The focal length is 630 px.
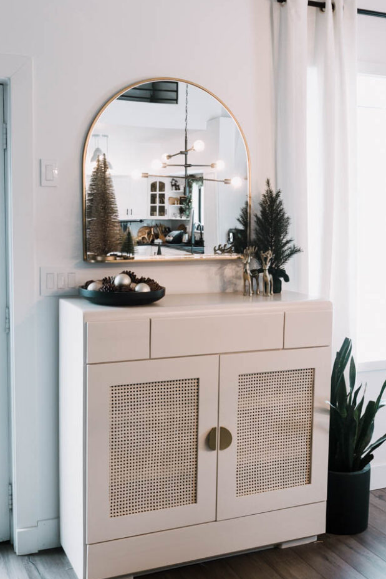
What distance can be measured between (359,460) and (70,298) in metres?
1.50

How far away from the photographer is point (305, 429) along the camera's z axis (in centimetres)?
267

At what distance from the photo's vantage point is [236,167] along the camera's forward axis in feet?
9.59

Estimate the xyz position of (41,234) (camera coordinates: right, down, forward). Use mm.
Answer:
(-631, -228, 2621)

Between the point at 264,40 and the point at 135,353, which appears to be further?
the point at 264,40

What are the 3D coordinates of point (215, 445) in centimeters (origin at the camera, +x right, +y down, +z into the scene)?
(9, 62, 248)

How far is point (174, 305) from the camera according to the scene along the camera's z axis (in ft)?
8.25

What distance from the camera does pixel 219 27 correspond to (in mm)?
2849

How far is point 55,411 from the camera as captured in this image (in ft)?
8.86

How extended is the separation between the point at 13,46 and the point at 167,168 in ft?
2.59

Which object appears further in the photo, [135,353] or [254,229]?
[254,229]

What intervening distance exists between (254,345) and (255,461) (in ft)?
1.59

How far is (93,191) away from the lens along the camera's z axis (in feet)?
8.75

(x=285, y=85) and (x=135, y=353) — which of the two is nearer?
(x=135, y=353)

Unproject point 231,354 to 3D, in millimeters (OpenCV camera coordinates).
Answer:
(153, 257, 2493)

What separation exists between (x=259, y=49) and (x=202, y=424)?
5.72 feet

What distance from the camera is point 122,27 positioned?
2.67 metres

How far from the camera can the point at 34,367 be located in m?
2.64

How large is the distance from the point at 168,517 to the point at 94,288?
3.08 ft

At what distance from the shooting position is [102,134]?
105 inches

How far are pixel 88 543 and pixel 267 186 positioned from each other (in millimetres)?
1741
